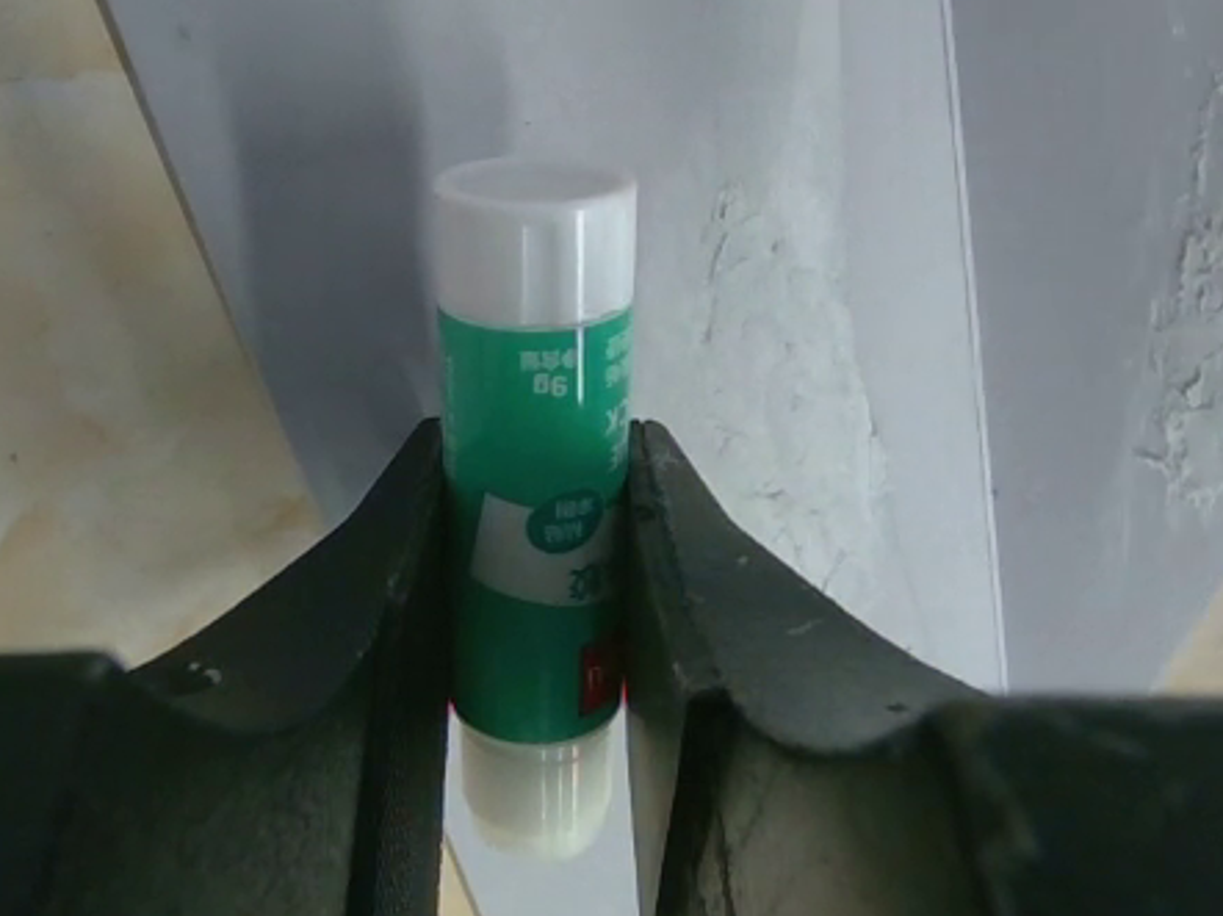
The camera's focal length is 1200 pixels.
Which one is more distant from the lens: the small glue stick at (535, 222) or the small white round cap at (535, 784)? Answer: The small white round cap
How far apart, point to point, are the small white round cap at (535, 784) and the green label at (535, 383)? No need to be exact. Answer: Approximately 5cm
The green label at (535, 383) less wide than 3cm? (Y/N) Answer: Y
